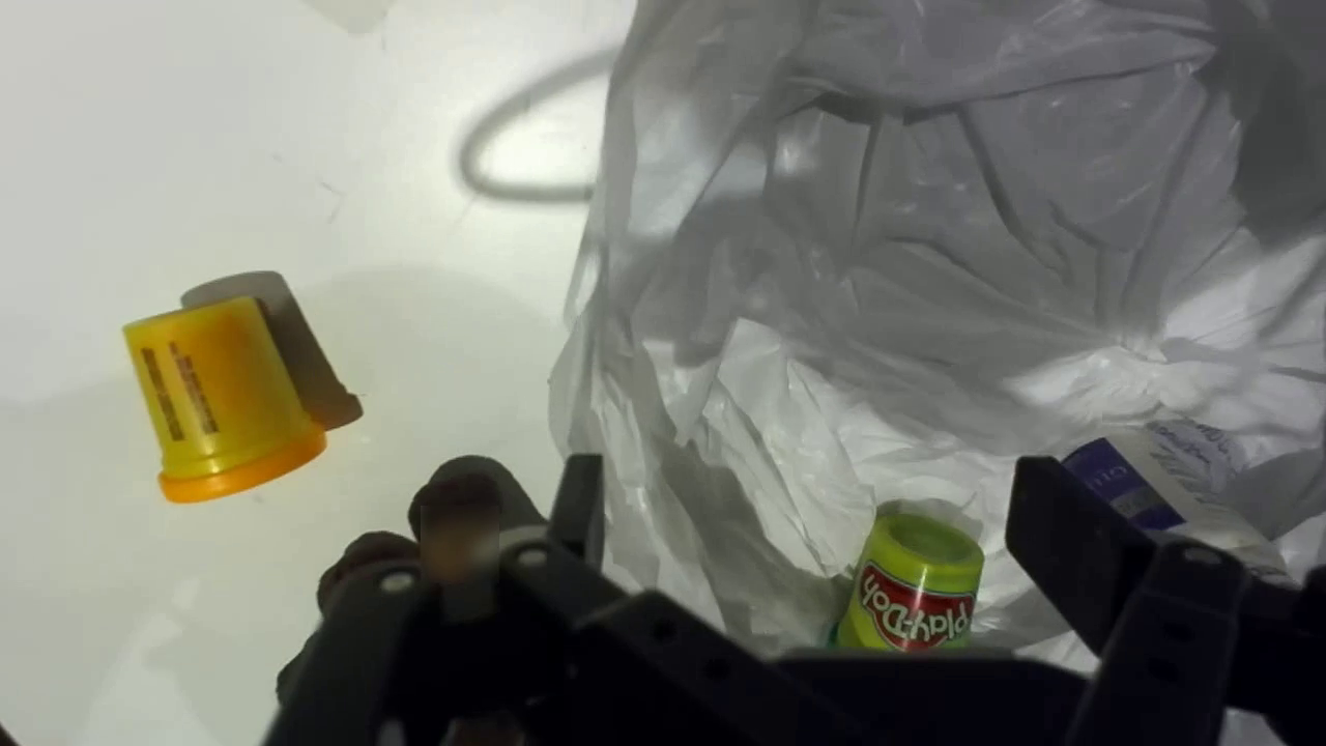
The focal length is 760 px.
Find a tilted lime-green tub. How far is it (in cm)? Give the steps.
Location: (917, 584)
Edges: (854, 571), (973, 608)
Size in the image = √((973 − 854)² + (608 − 571)²) = 125 px
Real size ≈ 4.1 cm
Distance from the camera = focal length × real size / size in the image = 760 × 4.1 / 125 = 24.9 cm
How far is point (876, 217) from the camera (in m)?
0.238
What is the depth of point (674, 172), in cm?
19.9
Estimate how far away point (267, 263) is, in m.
0.253
